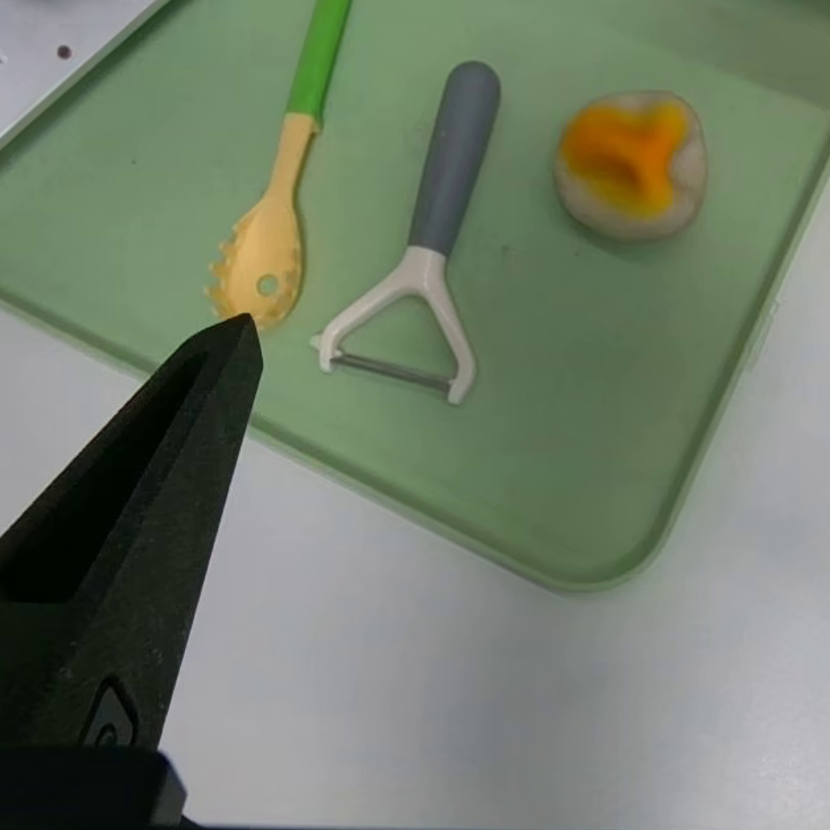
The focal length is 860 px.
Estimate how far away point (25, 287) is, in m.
0.395
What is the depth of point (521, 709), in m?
0.321
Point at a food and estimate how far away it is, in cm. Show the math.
Pixel: (629, 152)
Edges: (554, 165), (706, 165)
Size in the image = 706 - 554 = 152 px
Physical size ≈ 5.8 cm
Depth = focal length * physical size / size in the image = 860 * 5.8 / 152 = 32.8 cm
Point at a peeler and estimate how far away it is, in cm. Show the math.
Pixel: (471, 86)
Edges: (390, 377), (469, 62)
Size in the image = sqrt((469 - 390)^2 + (377 - 62)^2) = 325 px
Physical size ≈ 13.6 cm
Depth = focal length * physical size / size in the image = 860 * 13.6 / 325 = 36.0 cm
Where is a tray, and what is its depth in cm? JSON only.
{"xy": [541, 473], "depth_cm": 33.8}
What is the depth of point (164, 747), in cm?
33.7
